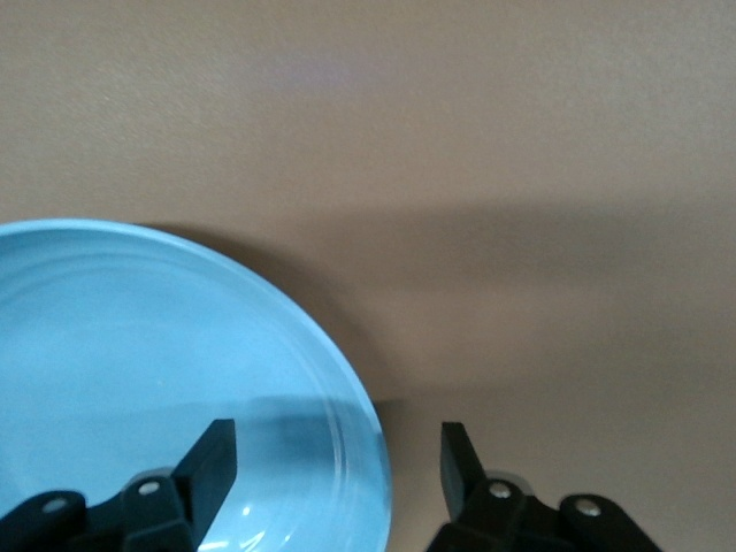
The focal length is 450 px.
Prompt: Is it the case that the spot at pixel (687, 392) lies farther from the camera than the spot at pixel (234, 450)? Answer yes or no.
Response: Yes.

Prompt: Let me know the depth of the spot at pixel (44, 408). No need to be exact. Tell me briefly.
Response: The distance from the camera to the spot at pixel (44, 408) is 17cm.

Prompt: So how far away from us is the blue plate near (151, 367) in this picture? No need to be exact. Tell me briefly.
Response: Measured from the camera, the blue plate near (151, 367) is 17cm away.

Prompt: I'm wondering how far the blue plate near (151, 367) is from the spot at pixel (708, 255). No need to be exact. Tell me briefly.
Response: distance from the spot at pixel (708, 255) to the blue plate near (151, 367) is roughly 21cm

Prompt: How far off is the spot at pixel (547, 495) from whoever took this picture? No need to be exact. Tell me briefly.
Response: In this image, the depth of the spot at pixel (547, 495) is roughly 19cm.

